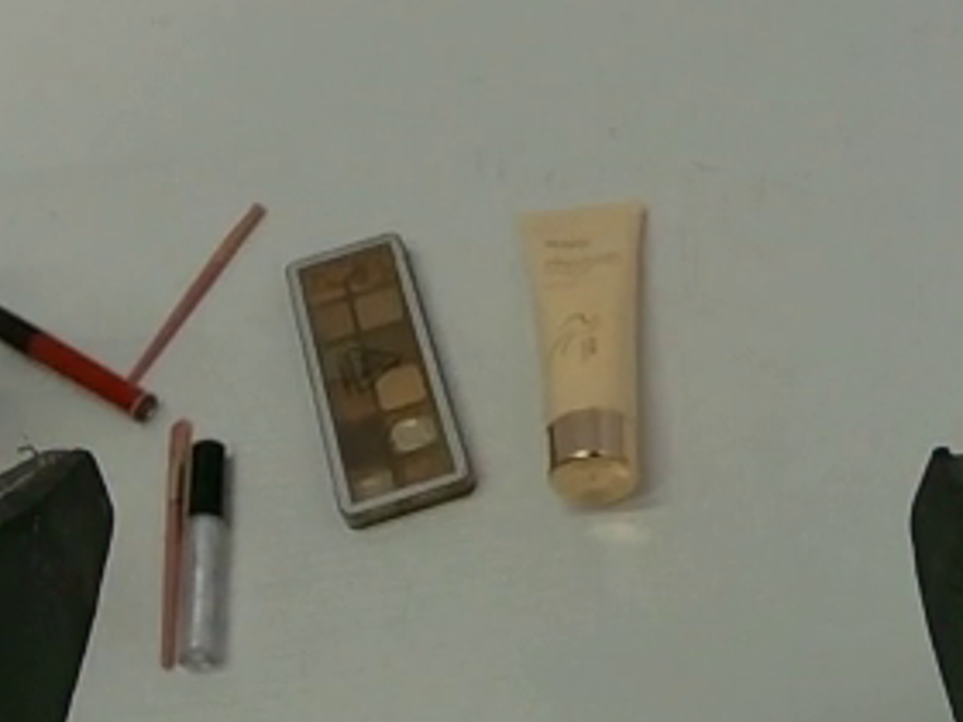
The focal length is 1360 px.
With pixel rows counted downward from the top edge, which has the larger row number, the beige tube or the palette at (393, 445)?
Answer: The palette
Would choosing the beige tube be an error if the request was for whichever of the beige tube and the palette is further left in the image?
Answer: Yes
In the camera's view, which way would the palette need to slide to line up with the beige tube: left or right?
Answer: Right
